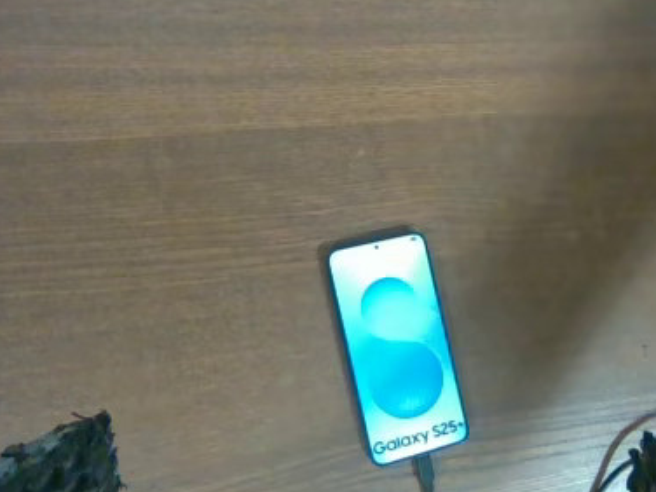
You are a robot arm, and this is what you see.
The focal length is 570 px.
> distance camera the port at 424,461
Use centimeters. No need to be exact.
41 cm
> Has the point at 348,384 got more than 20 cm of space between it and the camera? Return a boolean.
true
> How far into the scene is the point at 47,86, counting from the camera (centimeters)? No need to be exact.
41 cm
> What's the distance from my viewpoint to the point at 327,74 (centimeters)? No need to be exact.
43 cm
